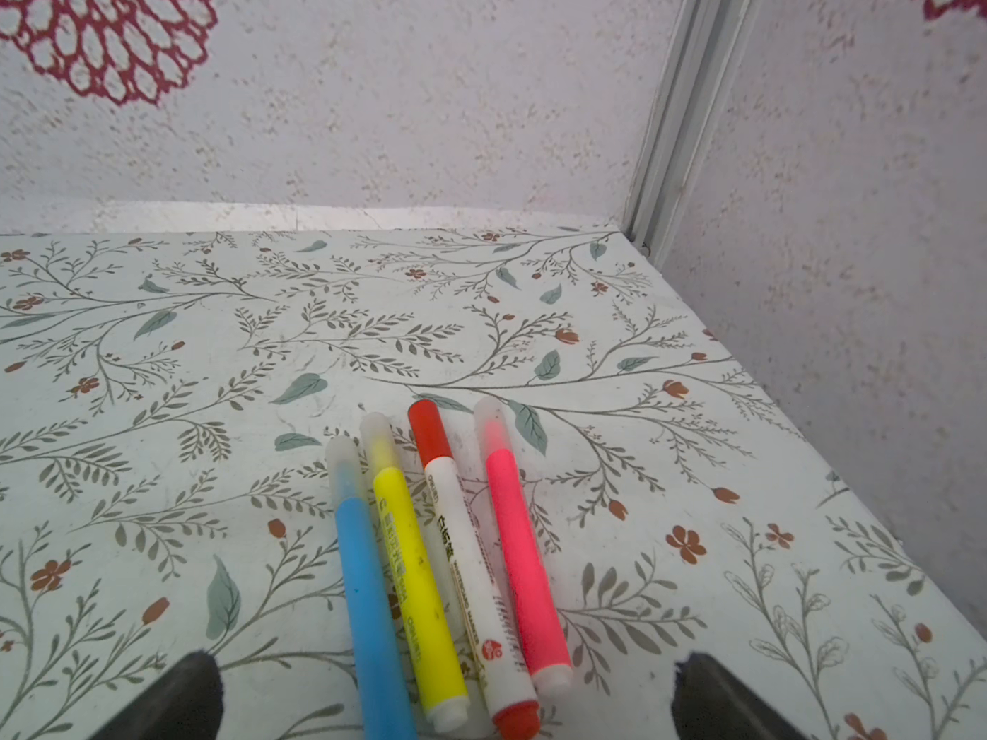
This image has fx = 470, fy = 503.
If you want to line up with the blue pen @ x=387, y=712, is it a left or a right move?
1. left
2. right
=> 1
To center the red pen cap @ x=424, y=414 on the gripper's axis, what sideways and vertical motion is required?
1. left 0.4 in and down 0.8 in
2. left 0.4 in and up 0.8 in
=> 1
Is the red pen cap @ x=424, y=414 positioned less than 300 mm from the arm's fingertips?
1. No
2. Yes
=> 2
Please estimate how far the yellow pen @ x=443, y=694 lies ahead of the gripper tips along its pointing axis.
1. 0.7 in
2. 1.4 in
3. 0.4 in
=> 2
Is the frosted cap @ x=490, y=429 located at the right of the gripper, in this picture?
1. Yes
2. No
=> 1
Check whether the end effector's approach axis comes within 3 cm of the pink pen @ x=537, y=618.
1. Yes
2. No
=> 2
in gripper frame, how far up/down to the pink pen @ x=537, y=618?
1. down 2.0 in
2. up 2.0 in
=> 1
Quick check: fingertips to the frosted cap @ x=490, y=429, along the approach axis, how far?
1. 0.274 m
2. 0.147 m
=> 2
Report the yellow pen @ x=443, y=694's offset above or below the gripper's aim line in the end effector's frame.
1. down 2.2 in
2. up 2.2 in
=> 1
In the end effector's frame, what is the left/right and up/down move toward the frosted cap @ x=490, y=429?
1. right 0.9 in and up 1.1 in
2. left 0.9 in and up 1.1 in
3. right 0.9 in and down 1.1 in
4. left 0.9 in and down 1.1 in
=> 3
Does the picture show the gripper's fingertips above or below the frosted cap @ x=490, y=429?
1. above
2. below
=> 2
